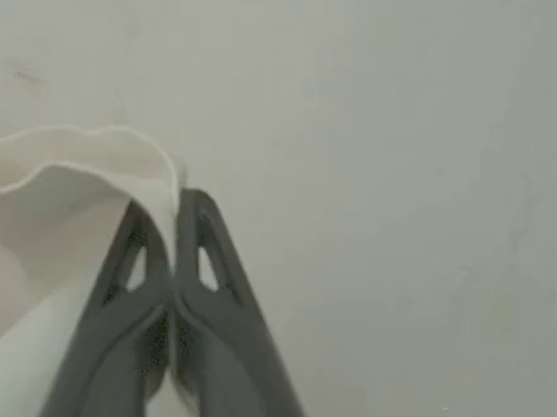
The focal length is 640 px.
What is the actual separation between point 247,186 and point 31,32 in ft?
0.489

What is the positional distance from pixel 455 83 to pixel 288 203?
0.113 metres

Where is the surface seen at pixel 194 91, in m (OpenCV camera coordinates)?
(-0.047, -0.065, 0.349)

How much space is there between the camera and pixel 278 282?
0.392 meters

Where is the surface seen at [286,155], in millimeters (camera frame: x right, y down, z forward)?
(3, -30, 367)

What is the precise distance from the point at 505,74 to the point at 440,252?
4.26 inches

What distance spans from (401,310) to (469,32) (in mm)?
167

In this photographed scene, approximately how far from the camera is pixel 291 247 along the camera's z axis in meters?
0.385

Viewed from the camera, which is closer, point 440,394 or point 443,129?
point 443,129

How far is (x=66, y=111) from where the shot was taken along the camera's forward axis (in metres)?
0.343

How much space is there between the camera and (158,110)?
13.76 inches

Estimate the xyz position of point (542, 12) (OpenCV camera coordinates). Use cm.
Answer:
(14.1, -10.7, 35.9)

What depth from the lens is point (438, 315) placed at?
413 mm

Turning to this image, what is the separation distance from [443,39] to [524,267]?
145 mm

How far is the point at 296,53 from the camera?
1.149 feet

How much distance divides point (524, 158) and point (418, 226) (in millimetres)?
70

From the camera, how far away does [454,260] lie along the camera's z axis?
40.1 cm

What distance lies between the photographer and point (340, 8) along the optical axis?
346 millimetres

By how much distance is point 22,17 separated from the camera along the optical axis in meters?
0.325

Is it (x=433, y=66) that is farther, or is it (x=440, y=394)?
(x=440, y=394)
